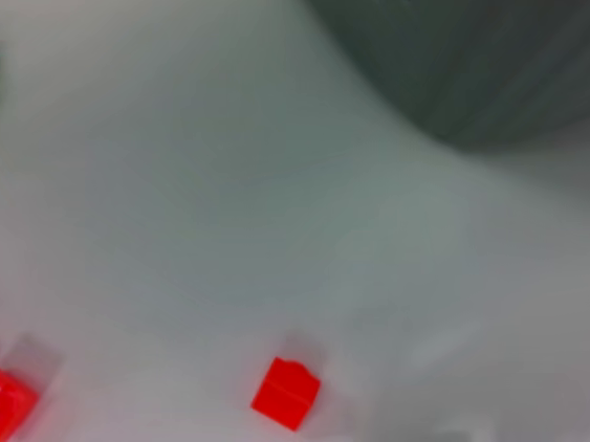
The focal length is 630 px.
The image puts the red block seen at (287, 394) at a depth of 19 centimeters.
